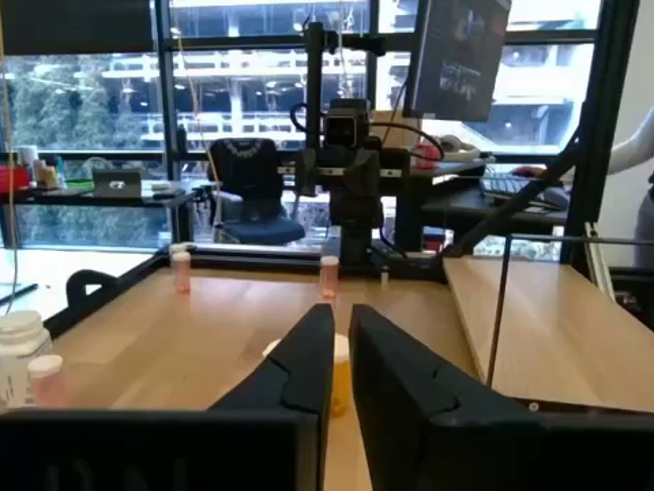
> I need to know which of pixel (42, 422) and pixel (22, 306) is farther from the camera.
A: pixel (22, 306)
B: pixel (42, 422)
A
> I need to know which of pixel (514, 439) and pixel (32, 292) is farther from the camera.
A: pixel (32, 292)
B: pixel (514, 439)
A
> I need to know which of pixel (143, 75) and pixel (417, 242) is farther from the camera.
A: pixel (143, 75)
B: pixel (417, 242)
A
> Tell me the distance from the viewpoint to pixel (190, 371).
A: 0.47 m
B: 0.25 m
A
